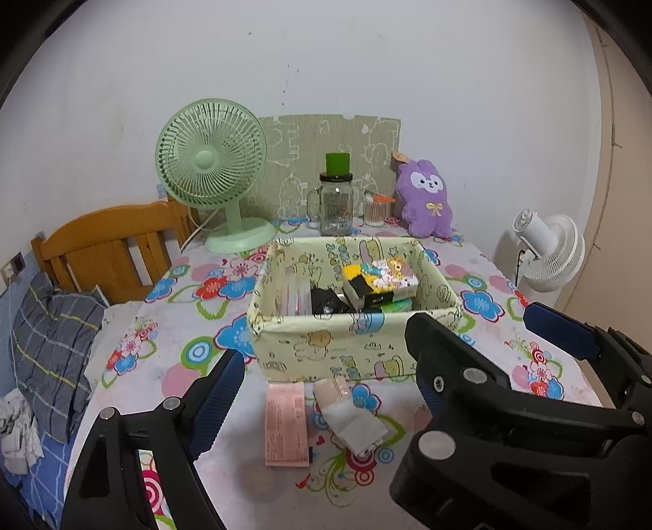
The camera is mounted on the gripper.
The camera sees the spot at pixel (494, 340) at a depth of 0.295 metres.
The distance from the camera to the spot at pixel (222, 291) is 0.397 metres.
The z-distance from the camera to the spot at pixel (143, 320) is 0.329 metres.
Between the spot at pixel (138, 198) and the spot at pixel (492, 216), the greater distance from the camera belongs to the spot at pixel (492, 216).
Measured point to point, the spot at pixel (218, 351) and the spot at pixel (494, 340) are 0.376 metres apart.
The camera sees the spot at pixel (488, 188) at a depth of 0.656 metres.
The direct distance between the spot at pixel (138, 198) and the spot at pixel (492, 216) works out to 1.153 metres.
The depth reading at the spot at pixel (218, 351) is 0.291 metres.
